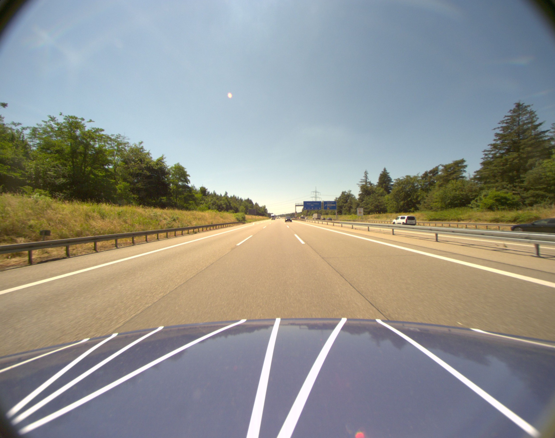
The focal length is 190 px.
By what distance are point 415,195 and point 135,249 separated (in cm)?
7627

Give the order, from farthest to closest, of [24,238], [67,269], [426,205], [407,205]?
1. [407,205]
2. [426,205]
3. [24,238]
4. [67,269]

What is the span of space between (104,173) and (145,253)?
24243mm

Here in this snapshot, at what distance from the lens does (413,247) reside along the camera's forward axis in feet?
30.5

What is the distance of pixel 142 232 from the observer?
1636 cm

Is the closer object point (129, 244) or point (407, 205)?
point (129, 244)

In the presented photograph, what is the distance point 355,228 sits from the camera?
2334 centimetres

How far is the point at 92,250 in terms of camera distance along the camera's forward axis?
1032cm

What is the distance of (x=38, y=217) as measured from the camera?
1094cm

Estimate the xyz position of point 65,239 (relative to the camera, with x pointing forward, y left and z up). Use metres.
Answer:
(10.55, 11.55, -0.98)

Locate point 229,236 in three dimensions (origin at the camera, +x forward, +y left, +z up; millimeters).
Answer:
(17908, 4508, -1399)

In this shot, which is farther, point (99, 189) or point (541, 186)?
point (541, 186)

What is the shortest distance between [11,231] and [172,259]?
8187 mm

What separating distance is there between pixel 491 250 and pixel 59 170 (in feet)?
130

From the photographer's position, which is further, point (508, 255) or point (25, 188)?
point (25, 188)

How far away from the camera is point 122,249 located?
11707 millimetres

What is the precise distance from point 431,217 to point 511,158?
2137cm

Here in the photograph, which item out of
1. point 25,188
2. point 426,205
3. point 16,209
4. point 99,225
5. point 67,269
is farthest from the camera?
point 426,205

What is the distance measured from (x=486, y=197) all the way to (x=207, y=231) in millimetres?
50125

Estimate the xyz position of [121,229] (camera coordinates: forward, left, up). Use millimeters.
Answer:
(14647, 11837, -602)

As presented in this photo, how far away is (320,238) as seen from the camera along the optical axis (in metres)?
14.1

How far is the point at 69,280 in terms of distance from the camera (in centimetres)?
572

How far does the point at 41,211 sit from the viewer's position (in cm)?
1130
